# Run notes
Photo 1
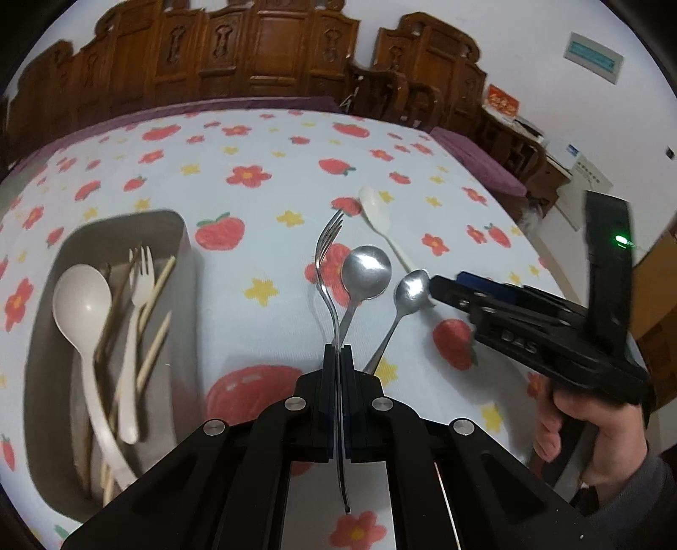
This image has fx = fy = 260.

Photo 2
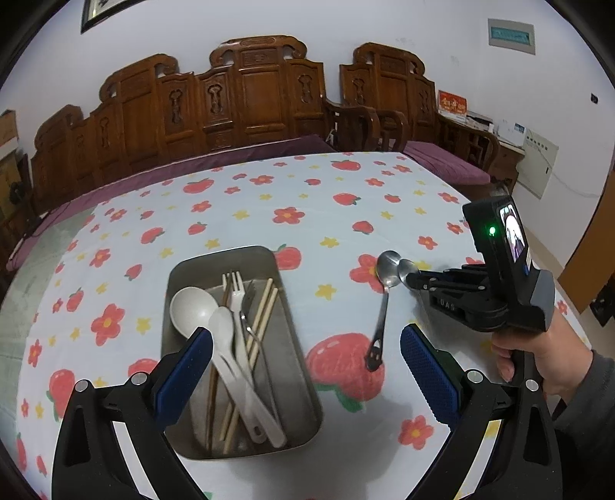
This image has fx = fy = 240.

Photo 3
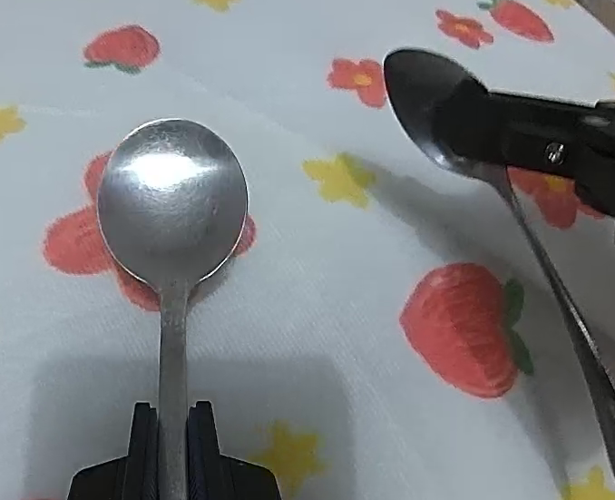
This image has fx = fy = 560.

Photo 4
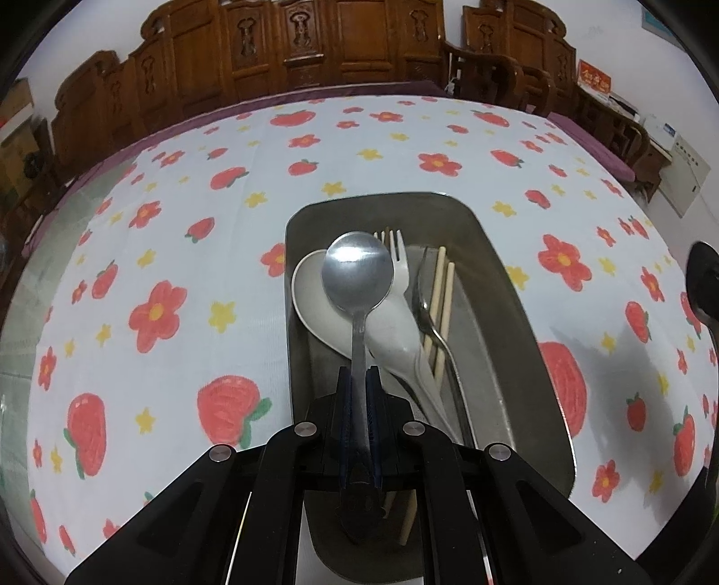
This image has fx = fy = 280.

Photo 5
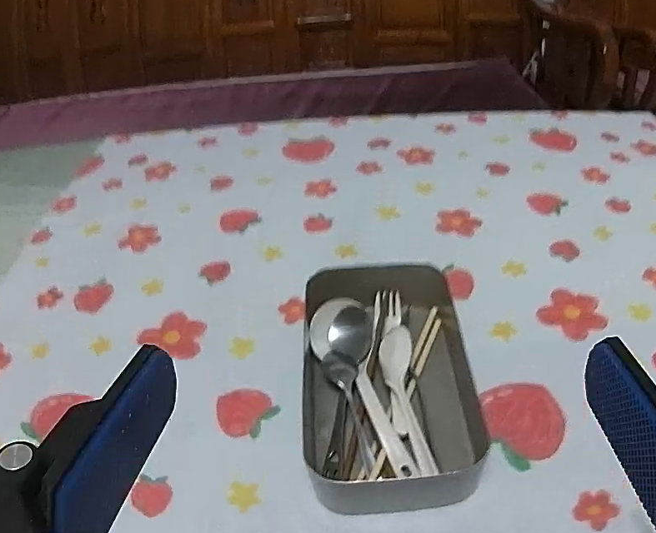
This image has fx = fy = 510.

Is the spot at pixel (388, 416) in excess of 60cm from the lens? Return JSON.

{"value": false}

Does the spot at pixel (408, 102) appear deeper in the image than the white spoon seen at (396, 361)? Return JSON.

{"value": true}

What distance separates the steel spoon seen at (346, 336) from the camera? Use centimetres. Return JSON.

{"value_cm": 42.7}

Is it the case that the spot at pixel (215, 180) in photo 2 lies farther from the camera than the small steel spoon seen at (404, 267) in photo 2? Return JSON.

{"value": true}

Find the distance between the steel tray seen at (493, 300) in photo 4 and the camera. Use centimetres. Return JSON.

{"value_cm": 15.9}

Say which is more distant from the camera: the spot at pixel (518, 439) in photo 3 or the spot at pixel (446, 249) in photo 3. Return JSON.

{"value": "spot at pixel (446, 249) in photo 3"}

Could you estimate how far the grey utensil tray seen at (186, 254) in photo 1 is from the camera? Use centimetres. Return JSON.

{"value_cm": 15.4}

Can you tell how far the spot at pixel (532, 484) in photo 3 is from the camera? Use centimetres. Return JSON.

{"value_cm": 16.1}

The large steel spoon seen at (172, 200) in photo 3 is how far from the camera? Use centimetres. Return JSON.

{"value_cm": 15.0}

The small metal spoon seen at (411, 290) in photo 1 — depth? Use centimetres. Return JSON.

{"value_cm": 21.9}

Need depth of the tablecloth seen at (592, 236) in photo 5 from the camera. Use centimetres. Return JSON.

{"value_cm": 54.3}

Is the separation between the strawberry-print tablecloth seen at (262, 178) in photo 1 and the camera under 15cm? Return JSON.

{"value": false}

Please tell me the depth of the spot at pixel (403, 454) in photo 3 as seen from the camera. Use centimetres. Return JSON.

{"value_cm": 15.9}

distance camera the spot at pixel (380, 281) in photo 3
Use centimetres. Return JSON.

{"value_cm": 19.1}

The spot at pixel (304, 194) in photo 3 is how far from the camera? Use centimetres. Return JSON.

{"value_cm": 20.5}

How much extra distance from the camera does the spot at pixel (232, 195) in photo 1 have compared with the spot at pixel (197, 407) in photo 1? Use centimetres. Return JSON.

{"value_cm": 13.0}

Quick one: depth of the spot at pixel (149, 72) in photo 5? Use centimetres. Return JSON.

{"value_cm": 141.1}

